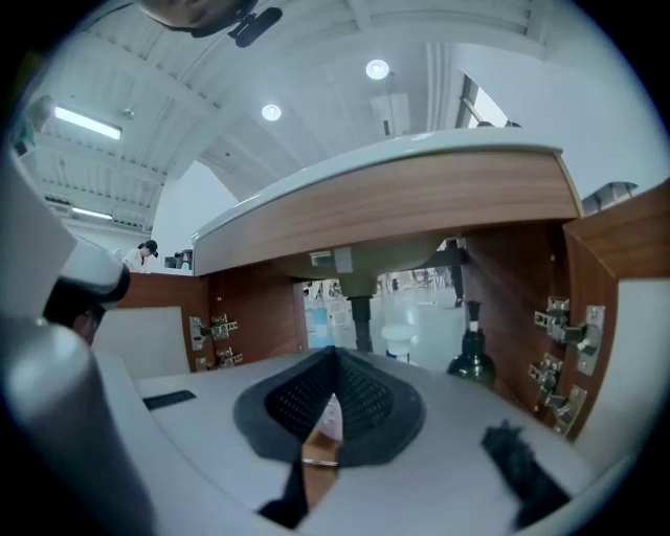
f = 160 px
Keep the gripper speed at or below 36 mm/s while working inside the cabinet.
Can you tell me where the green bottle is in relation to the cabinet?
The green bottle is inside the cabinet, next to its right side wall.
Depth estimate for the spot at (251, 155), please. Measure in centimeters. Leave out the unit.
501
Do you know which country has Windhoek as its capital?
Namibia
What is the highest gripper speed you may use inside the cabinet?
The highest gripper speed I may use there is 36 mm/s.
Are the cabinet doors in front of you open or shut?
They are open.
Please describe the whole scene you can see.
I'm looking into a wood-panelled cabinet under a counter, with a pipe coming down from the underside of a basin and a dark perforated basket in front. The back of the cabinet is open to a bright room beyond. Above the counter there is a white ceiling with lights, and a person in a dark cap is off to the left.
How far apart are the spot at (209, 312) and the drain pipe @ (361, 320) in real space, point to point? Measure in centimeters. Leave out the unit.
30
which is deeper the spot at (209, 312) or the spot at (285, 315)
spot at (285, 315)
